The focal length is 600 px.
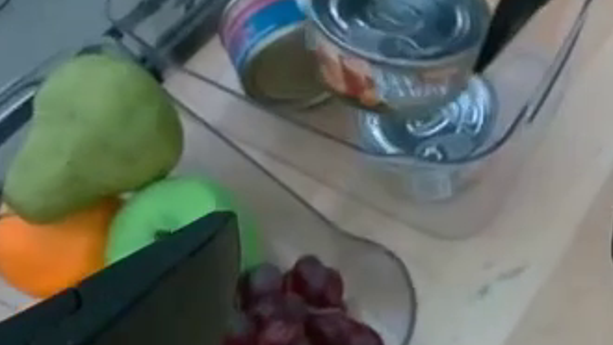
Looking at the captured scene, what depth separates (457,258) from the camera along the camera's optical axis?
0.338 metres

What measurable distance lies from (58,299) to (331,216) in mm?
300

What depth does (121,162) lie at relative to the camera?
30.7cm

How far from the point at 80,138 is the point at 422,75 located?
167mm

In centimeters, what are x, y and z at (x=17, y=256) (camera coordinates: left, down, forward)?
(14.7, 4.3, 33.0)

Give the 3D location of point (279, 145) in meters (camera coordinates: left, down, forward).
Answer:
(0.017, -0.019, 0.408)

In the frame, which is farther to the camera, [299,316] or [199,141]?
[199,141]

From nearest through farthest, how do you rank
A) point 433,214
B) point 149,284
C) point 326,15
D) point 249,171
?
1. point 149,284
2. point 326,15
3. point 433,214
4. point 249,171

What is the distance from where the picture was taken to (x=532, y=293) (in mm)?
317

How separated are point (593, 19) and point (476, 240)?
0.617ft

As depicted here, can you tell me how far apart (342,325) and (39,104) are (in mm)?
186

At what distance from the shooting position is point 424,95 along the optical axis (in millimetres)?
270

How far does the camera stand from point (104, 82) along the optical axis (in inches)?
12.26

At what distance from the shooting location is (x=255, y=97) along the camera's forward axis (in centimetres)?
38.9

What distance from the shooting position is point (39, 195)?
0.301 metres

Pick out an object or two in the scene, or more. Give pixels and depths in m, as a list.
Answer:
- silver pull-tab can [400, 13]: 0.273 m

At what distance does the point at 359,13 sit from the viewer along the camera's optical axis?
0.896 feet

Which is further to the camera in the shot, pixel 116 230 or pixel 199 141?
pixel 199 141
